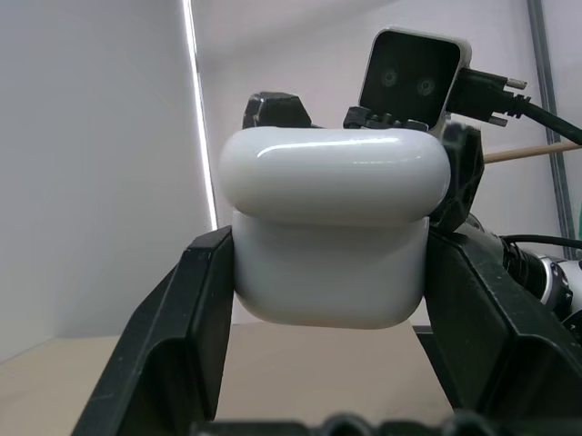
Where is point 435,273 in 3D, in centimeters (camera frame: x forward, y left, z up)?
(8.8, -3.5, -1.3)

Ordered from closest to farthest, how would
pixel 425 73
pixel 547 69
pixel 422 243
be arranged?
pixel 422 243 < pixel 425 73 < pixel 547 69

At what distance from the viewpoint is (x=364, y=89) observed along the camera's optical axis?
191 millimetres

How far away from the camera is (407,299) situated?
0.088 m

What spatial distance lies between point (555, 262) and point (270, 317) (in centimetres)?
29.3

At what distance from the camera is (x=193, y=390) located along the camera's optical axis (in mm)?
66

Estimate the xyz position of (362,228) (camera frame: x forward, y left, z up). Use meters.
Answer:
(0.086, -0.017, -0.002)

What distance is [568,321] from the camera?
0.903 ft

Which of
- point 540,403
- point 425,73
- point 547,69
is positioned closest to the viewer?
point 540,403

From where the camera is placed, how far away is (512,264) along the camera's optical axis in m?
0.267

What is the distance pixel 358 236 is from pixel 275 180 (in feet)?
0.083

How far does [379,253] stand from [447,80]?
0.121m

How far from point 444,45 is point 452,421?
16.6 cm

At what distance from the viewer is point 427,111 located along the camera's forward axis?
0.176 m

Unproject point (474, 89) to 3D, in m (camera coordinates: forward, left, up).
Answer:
(0.165, -0.084, 0.060)

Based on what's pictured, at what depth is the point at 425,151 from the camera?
73 mm

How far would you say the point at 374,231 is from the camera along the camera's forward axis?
8.6 centimetres

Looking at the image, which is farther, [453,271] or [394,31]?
[394,31]

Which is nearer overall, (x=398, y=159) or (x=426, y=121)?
(x=398, y=159)

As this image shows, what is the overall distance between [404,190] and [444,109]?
12.1cm

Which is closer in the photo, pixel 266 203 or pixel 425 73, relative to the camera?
pixel 266 203

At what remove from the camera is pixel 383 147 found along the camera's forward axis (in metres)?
0.074
